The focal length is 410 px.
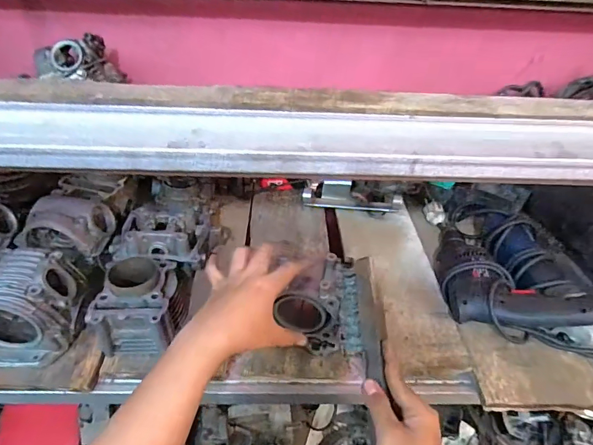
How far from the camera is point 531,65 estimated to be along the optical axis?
2.915ft

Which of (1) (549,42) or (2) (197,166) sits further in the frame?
(1) (549,42)

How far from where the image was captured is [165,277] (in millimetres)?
573

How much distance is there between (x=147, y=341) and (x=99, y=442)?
20.2 centimetres

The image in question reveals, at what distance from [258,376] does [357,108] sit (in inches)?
15.69

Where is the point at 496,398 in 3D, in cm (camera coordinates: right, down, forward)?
(26.1, 23.0, 52.5)

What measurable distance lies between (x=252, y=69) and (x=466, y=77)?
46.2 centimetres

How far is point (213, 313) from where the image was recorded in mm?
429

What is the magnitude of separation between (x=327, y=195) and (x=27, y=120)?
625 mm

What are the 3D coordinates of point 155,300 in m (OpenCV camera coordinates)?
(-0.187, 0.103, 0.533)

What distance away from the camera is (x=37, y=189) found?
72.7 centimetres

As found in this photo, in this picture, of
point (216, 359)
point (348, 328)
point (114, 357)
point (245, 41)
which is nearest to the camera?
point (216, 359)

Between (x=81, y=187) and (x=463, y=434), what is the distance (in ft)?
3.342

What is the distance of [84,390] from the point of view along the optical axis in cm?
51.2

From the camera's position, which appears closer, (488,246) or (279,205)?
(488,246)

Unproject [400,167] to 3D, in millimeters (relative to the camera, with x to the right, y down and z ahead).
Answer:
(72, -38, 286)

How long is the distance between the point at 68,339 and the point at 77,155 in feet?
1.195

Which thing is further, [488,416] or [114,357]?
[488,416]

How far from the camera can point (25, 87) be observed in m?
0.282

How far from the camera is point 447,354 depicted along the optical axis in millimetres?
565

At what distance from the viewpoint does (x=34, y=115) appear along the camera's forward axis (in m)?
0.273

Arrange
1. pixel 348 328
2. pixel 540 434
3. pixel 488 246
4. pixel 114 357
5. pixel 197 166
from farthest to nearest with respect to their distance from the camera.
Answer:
pixel 540 434
pixel 488 246
pixel 114 357
pixel 348 328
pixel 197 166

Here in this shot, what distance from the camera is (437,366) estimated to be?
558mm
